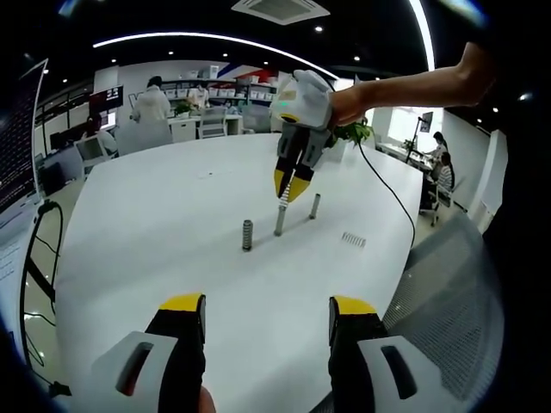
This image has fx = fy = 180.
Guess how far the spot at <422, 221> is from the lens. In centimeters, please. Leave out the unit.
207.4

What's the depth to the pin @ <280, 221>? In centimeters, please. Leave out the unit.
33.5

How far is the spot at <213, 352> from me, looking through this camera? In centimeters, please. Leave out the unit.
15.8

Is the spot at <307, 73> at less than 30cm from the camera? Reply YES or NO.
YES

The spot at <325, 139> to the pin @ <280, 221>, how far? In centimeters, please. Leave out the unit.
16.6

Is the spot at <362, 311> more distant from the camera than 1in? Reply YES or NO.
YES

